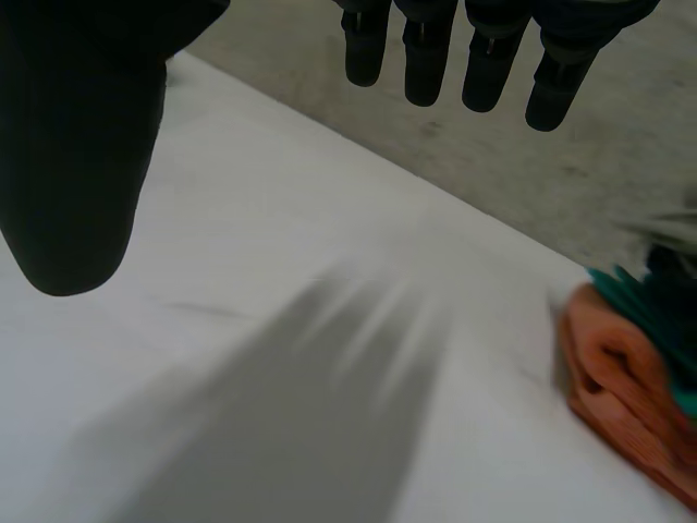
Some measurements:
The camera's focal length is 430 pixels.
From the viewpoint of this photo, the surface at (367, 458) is 17.5cm away.
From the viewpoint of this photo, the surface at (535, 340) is 32.4cm away.
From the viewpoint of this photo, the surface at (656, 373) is 22.4cm away.
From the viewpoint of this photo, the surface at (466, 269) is 39.4cm away.
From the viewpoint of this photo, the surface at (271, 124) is 53.7cm away.
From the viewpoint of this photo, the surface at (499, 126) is 59.6cm away.
